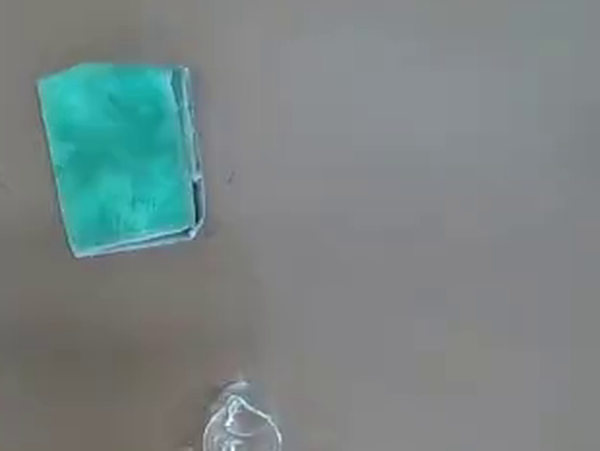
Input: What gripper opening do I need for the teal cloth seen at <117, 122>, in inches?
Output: 4.4 inches
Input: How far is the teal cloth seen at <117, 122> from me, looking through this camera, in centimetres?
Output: 59.1 centimetres
